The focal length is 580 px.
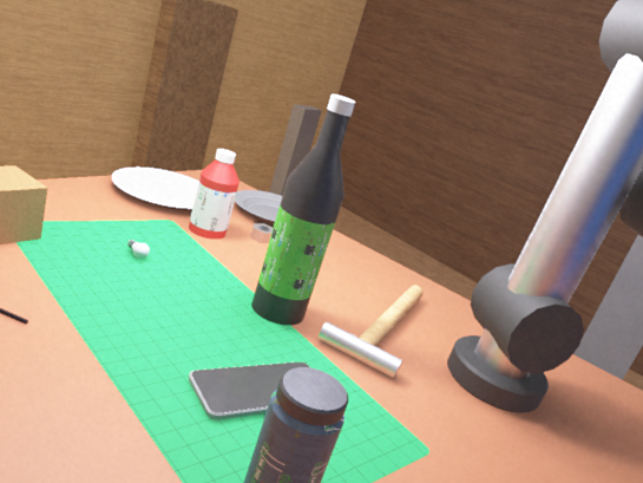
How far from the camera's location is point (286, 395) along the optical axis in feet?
1.41

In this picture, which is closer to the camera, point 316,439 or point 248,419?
point 316,439

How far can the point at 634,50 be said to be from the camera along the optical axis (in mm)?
634

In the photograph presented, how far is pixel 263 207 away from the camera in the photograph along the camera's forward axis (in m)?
1.18

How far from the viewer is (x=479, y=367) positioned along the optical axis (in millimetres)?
754

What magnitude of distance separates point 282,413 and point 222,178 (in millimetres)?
564

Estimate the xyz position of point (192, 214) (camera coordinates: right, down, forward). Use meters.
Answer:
(-0.213, -0.045, 0.965)

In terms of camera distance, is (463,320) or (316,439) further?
(463,320)

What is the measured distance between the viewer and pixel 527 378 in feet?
2.52

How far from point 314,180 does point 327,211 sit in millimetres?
43

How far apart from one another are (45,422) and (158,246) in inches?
16.10

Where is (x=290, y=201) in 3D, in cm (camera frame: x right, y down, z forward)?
(-3.8, -5.0, 72.3)

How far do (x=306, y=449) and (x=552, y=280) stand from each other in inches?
16.39

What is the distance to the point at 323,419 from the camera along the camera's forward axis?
1.397 ft

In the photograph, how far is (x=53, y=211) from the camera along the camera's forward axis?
34.80 inches

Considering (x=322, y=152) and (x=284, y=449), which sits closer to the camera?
(x=284, y=449)

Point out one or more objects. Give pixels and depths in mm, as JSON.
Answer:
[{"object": "bottle", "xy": [215, 197], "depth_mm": 938}, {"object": "phone", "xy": [238, 389], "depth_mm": 608}, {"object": "jar", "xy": [294, 448], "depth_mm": 431}]

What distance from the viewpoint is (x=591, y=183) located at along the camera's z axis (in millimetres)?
668
